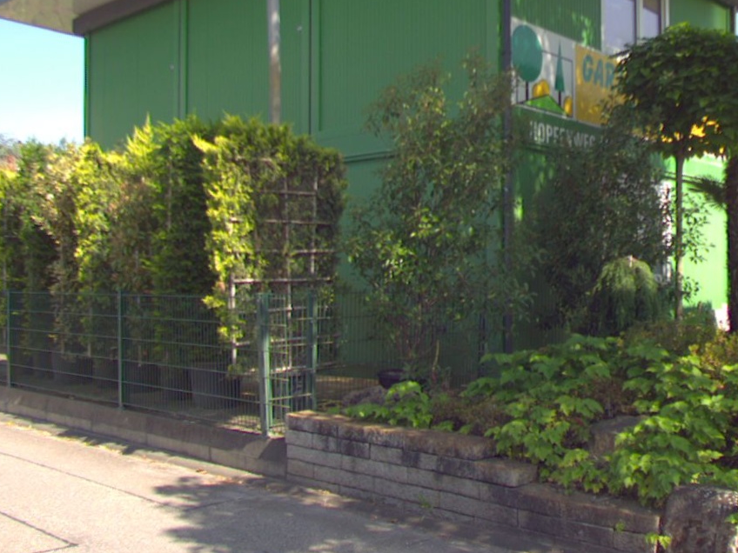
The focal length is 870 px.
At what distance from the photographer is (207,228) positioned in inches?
314

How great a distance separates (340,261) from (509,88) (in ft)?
6.98

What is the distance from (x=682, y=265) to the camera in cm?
945

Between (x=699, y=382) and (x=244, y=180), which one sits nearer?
(x=699, y=382)

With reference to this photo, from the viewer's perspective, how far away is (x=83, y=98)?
50.1 ft

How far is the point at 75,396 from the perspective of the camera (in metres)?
9.38

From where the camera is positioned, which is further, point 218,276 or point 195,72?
point 195,72

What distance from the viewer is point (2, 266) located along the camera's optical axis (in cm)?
1039

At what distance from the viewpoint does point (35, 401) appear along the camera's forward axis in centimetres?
956

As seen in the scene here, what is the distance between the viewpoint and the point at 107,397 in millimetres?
9200

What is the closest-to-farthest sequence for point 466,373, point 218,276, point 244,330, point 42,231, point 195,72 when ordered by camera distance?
point 244,330, point 218,276, point 466,373, point 42,231, point 195,72

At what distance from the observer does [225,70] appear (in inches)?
489

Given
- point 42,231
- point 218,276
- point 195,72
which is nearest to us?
point 218,276

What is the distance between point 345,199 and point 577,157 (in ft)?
10.8

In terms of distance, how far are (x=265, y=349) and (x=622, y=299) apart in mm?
3130

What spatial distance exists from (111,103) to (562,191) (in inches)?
334

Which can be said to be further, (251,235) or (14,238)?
(14,238)

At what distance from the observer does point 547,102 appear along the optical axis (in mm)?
9527

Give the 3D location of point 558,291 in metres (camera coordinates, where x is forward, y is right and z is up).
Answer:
(9.54, 2.12, -0.16)

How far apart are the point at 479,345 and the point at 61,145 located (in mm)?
5643

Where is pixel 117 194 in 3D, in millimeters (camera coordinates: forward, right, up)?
(9118, -2564, 827)

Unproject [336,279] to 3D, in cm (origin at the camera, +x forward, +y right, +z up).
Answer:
(787, -29, -2)

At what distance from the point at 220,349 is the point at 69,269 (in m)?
3.19
